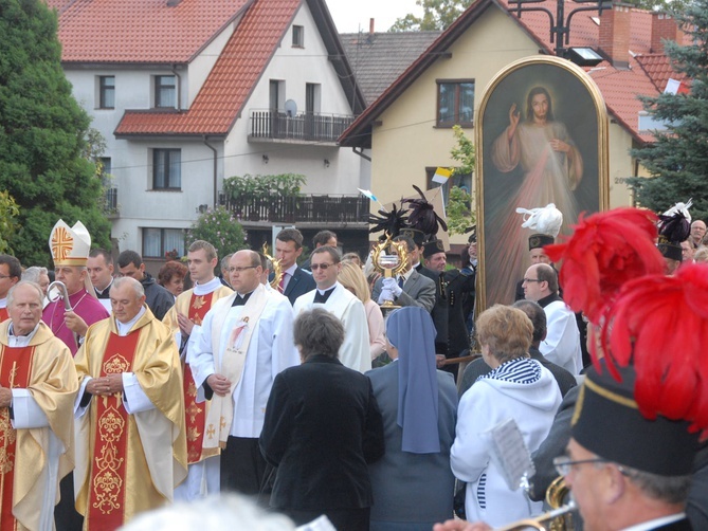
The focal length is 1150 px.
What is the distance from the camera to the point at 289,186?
38.4 metres

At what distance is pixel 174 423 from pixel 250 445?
61 cm

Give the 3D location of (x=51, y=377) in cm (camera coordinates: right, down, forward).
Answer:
(-209, 77, 791)

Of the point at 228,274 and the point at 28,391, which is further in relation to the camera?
the point at 228,274

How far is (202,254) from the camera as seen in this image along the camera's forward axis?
394 inches

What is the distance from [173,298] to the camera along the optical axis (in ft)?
37.7

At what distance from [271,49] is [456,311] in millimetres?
28312

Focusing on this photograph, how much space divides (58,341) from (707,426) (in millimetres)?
6160

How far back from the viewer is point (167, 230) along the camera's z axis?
40.0 m

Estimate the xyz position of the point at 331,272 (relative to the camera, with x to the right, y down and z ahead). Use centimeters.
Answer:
(-17, 5, 903)

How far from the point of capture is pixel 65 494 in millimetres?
8996

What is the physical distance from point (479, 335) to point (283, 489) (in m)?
1.31

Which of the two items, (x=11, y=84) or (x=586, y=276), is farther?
(x=11, y=84)

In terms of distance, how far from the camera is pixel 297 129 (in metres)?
40.2

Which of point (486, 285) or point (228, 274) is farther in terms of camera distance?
point (486, 285)

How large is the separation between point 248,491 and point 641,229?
19.5ft

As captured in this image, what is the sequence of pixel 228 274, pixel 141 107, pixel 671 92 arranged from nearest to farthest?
1. pixel 228 274
2. pixel 671 92
3. pixel 141 107

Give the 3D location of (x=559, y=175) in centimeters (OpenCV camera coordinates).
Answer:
(190, -84, 1063)

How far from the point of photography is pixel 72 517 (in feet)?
29.3

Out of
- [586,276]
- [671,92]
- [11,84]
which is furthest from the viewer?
[11,84]

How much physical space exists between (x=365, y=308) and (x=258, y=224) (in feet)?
94.9

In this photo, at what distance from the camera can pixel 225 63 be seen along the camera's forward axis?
3918 cm

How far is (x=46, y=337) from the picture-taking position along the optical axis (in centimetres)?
800
